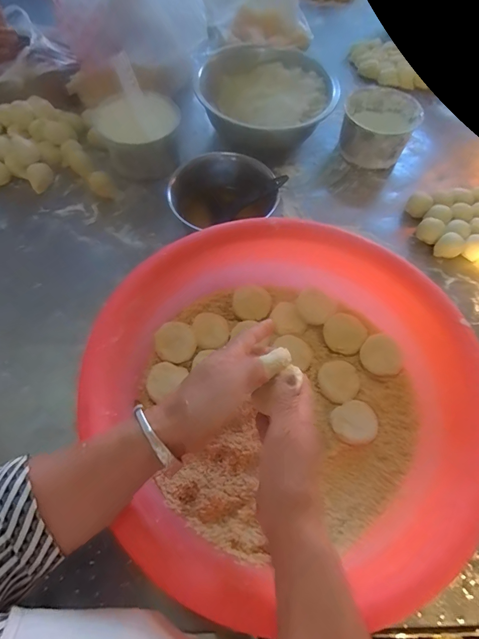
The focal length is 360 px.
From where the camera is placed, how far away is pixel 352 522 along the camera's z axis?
42.4 cm

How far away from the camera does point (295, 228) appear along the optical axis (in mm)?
497

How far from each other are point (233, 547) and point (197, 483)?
78 millimetres

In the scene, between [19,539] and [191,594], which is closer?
[19,539]

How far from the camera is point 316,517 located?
277 millimetres

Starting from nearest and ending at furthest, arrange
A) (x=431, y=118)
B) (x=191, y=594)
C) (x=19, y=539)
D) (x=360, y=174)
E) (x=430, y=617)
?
(x=19, y=539), (x=191, y=594), (x=430, y=617), (x=360, y=174), (x=431, y=118)

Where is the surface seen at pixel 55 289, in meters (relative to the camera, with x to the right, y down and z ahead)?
(-0.305, -0.050, 0.603)

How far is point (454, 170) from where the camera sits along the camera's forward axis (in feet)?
2.502

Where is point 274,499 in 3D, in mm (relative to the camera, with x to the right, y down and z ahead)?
(26, 135, 274)

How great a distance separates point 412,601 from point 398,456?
0.570ft

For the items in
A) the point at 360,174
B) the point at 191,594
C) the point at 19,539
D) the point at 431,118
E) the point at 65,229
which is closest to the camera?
the point at 19,539

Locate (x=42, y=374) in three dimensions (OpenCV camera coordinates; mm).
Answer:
(-290, 81, 537)

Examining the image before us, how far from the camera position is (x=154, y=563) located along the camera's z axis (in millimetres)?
314

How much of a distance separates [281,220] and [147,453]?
33.8 cm

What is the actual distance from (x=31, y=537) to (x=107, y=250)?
1.519 feet

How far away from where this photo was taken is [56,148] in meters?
0.697

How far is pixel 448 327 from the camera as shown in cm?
44.2

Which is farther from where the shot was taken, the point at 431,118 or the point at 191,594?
the point at 431,118

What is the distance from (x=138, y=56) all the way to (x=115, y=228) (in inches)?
13.33

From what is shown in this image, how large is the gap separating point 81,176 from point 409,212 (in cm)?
62.9

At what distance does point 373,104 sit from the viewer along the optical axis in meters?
0.743

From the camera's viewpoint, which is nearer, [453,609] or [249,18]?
[453,609]

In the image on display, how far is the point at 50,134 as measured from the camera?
690mm
